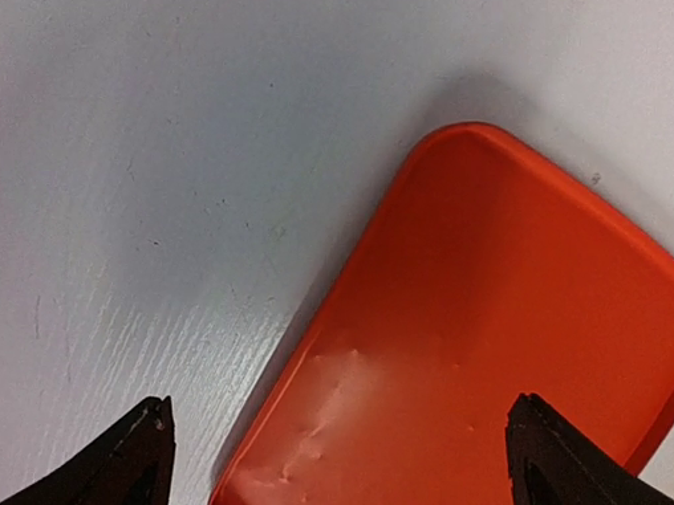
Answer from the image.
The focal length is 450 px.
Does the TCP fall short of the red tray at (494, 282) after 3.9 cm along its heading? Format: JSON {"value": true}
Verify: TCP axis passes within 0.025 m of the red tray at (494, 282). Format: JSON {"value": false}
